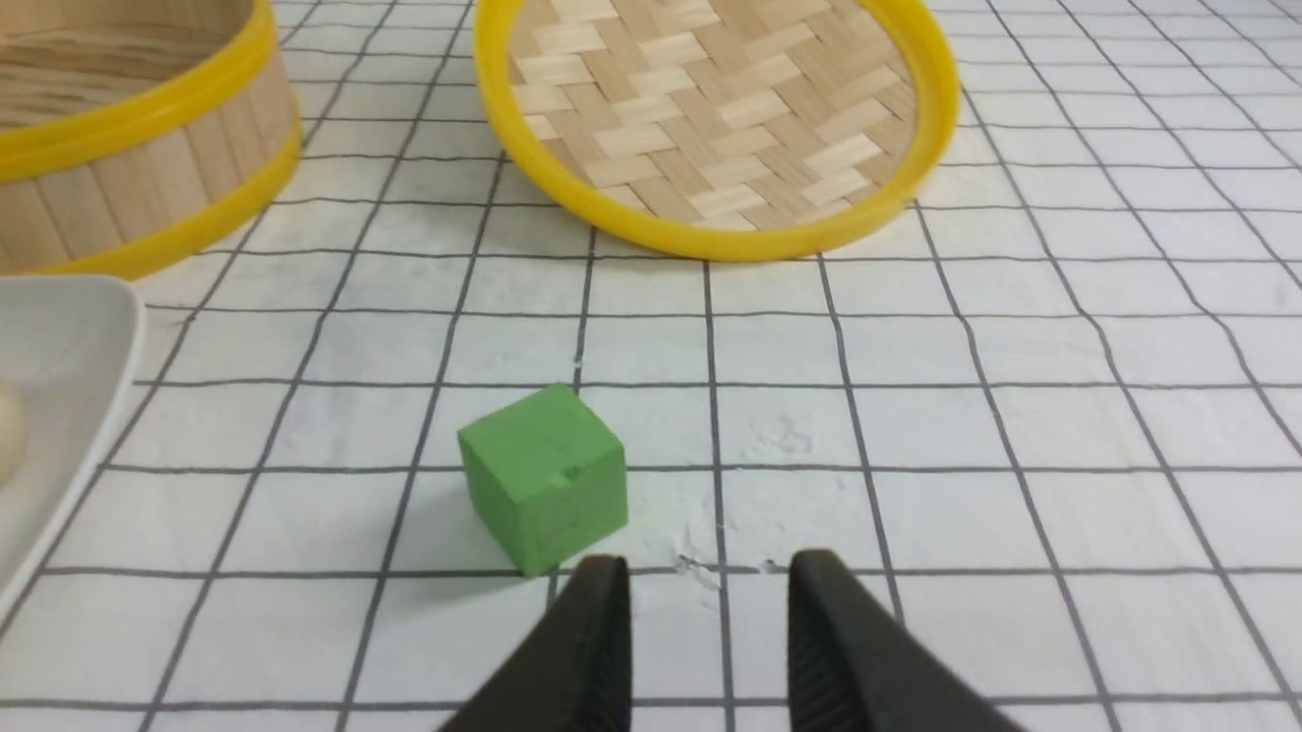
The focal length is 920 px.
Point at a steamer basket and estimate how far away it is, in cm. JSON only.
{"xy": [729, 125], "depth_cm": 43.8}
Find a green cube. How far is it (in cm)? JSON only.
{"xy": [540, 448], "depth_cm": 25.2}
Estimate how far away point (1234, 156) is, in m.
0.453
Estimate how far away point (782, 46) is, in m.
0.466
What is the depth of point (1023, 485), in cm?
29.0
